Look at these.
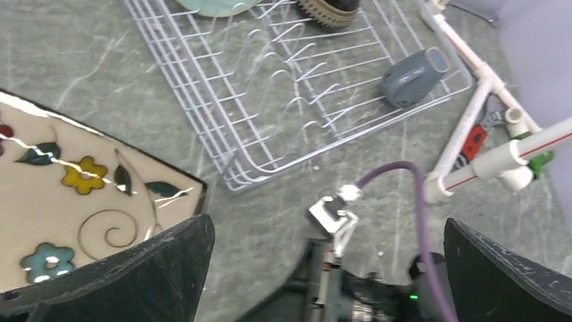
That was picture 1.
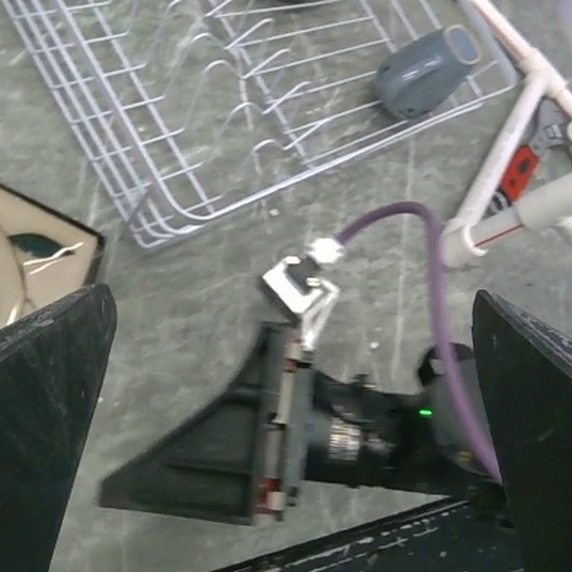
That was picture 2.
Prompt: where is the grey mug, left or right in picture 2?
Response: right

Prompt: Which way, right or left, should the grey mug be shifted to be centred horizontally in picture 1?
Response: left

